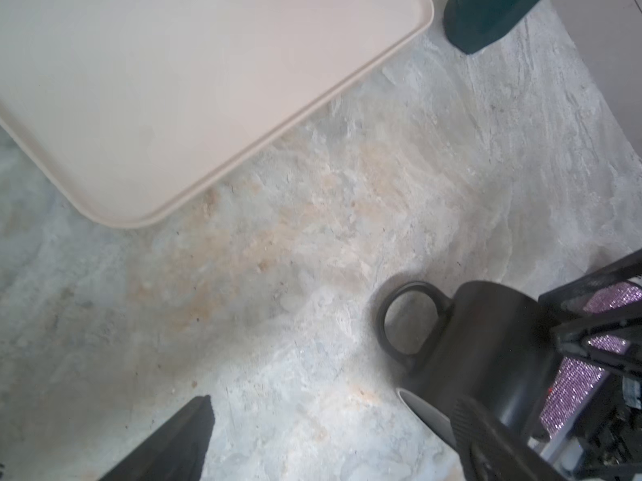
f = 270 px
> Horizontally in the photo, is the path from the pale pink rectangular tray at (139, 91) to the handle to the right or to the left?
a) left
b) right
b)
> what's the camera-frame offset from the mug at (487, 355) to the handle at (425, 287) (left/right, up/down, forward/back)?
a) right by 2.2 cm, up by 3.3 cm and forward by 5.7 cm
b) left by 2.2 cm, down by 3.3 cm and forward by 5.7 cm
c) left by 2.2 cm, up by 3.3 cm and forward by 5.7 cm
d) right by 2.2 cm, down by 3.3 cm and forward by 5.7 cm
c)
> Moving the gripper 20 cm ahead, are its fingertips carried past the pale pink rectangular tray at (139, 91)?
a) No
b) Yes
b)
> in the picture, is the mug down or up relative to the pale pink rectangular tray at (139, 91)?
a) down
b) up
a)
